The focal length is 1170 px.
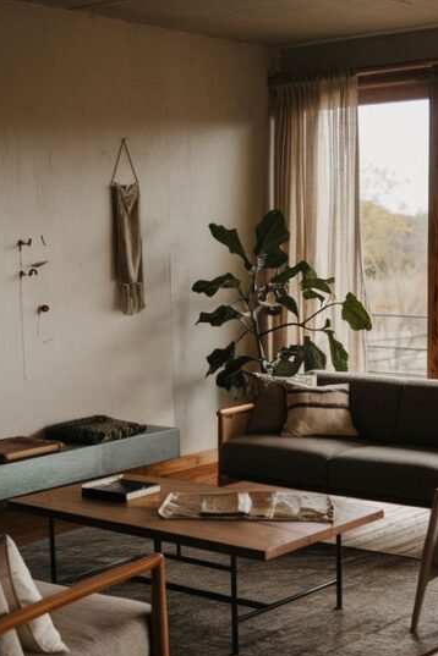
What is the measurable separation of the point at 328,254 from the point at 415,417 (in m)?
2.12

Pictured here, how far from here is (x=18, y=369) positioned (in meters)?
6.68

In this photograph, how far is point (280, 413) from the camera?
6.39 meters

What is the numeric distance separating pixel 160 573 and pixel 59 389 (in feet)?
11.7

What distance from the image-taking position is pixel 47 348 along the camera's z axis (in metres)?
6.84

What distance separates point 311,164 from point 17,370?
8.45 ft

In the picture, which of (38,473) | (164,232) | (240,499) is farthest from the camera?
(164,232)

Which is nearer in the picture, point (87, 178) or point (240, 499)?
point (240, 499)

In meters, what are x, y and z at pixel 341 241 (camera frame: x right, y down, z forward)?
(0.83, -0.58, 7.87)

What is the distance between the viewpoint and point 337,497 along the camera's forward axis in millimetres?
5240

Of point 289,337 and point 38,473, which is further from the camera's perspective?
point 289,337

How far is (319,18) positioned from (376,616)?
403 cm

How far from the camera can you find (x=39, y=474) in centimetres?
625

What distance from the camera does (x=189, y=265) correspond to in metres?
7.74

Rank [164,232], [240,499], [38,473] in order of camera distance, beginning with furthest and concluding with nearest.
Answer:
[164,232], [38,473], [240,499]

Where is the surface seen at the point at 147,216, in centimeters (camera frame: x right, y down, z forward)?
(-45, -70, 743)

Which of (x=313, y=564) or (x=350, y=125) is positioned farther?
(x=350, y=125)

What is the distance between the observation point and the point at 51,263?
6.86 m

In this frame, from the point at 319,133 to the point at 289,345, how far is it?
145 centimetres

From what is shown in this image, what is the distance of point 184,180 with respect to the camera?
7.67 m

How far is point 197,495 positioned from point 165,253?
297 centimetres

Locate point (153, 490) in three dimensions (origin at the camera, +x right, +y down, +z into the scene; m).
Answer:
(-0.28, 0.68, 4.92)

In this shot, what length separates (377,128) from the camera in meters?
7.94
